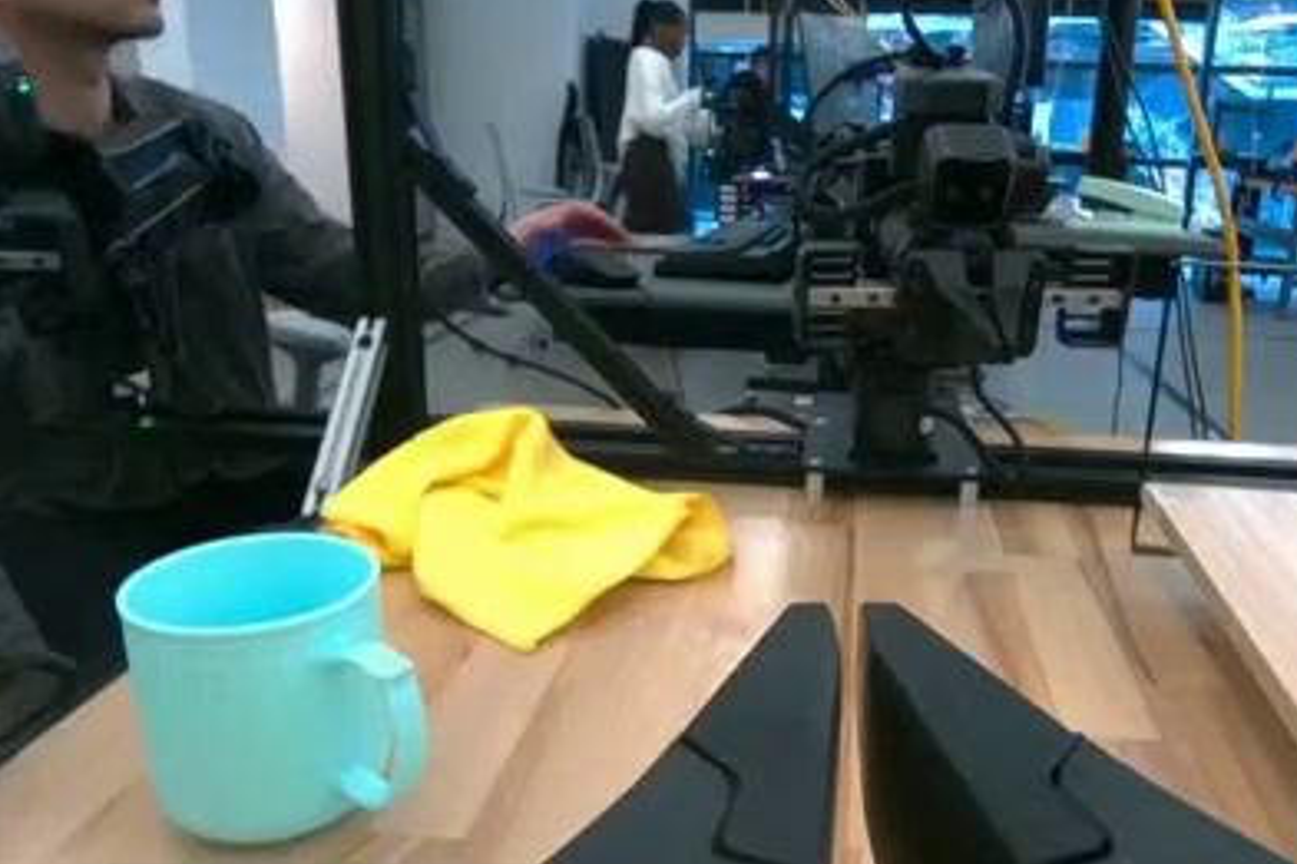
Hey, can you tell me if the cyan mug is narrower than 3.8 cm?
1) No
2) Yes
1
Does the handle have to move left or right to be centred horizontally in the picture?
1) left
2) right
2
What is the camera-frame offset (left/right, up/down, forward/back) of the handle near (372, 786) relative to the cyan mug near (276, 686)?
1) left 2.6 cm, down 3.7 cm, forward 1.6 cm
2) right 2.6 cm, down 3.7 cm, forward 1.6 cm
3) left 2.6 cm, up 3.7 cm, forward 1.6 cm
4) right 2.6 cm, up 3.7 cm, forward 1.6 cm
2
